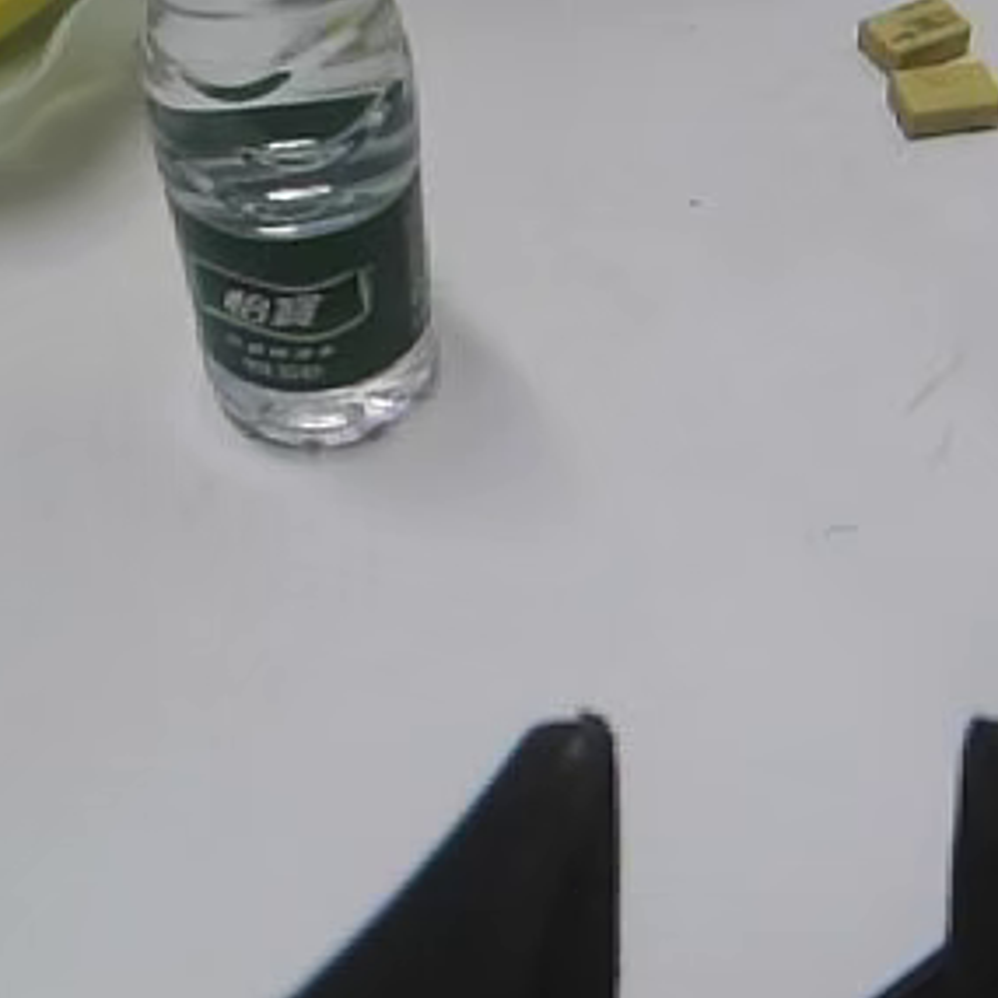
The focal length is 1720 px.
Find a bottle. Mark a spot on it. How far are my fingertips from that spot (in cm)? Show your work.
Where the fingertips would meet: pixel (779, 831), depth ≈ 12.0 cm
Bottle: pixel (281, 113), depth ≈ 35.8 cm
Ahead = object depth - fingertip depth = 35.8 - 12.0 = 23.8 cm
Right of the fingertips ≈ -9.9 cm
Down from the fingertips ≈ -8.7 cm
Straight-line distance = √(ahead² + right² + down²) = √(23.8² + (-9.9)² + (-8.7)²) = 27.2 cm
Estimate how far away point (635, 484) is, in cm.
44.0
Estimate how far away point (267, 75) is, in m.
0.352
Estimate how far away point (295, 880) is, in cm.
36.4
